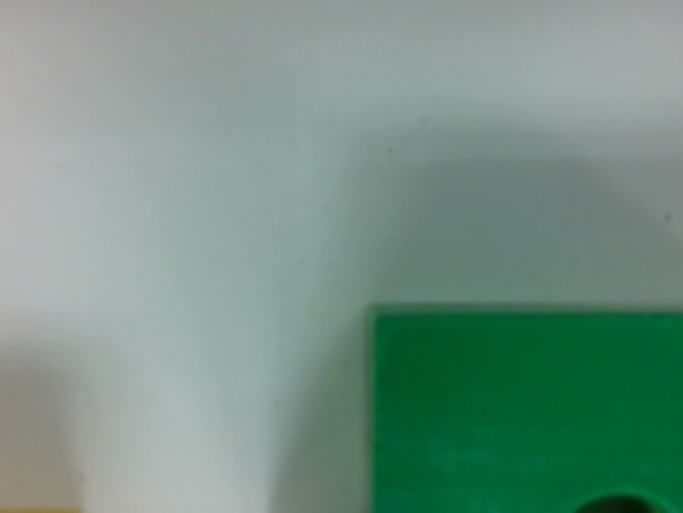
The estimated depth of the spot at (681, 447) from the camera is 11 cm.
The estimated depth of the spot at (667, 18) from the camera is 14 cm.
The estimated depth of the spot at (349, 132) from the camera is 14 cm.
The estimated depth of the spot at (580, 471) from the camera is 11 cm.
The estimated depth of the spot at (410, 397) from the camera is 11 cm.
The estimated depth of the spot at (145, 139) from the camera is 14 cm.
